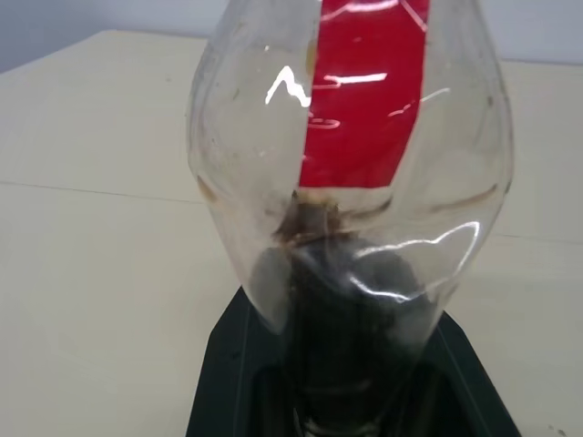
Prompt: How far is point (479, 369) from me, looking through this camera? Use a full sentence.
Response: The camera sees point (479, 369) at a depth of 6.4 cm.

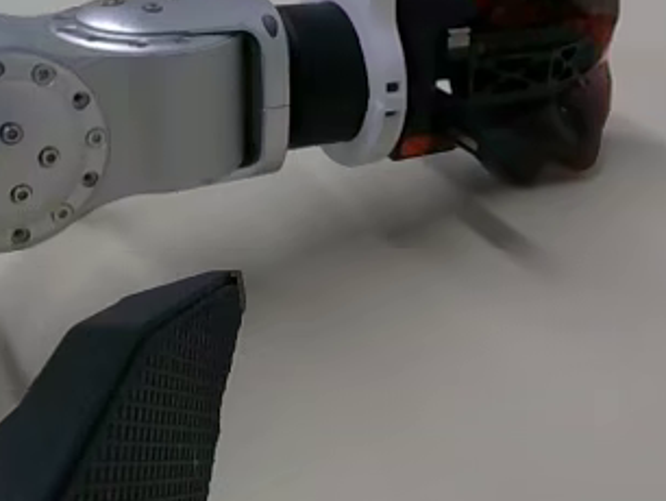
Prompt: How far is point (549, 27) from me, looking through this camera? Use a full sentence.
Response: The camera sees point (549, 27) at a depth of 31.9 cm.

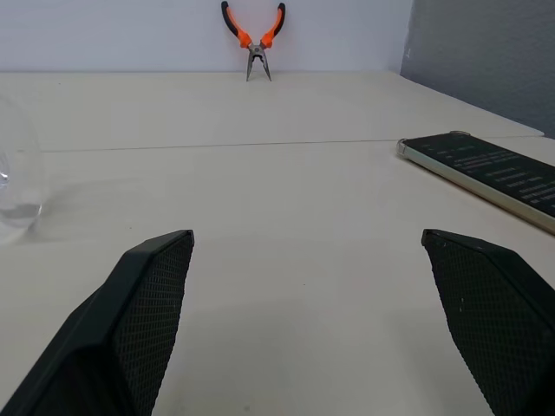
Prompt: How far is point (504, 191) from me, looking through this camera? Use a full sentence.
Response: The camera sees point (504, 191) at a depth of 23.7 cm.

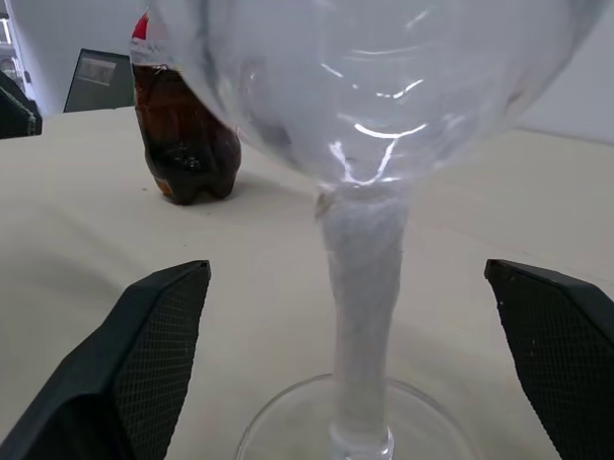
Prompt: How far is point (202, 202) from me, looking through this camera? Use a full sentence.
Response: The camera sees point (202, 202) at a depth of 31.1 cm.

